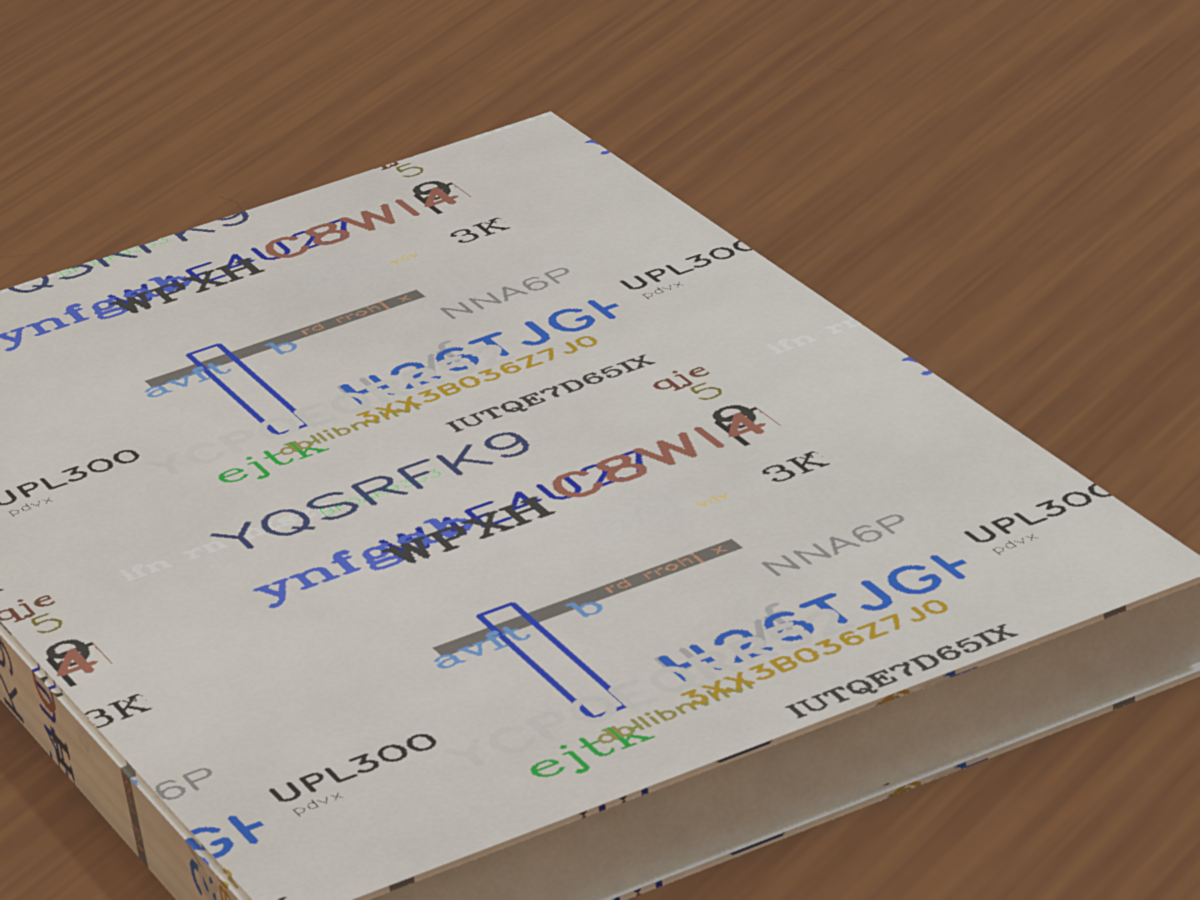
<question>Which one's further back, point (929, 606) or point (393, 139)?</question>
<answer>Point (393, 139).</answer>
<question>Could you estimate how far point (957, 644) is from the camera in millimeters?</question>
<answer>Approx. 698 mm.</answer>
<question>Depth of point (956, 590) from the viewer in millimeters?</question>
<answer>Approx. 712 mm.</answer>
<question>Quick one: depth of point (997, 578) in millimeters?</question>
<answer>Approx. 714 mm.</answer>
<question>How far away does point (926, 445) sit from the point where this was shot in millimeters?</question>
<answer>Approx. 753 mm.</answer>
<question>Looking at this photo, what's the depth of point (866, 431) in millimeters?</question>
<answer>Approx. 759 mm.</answer>
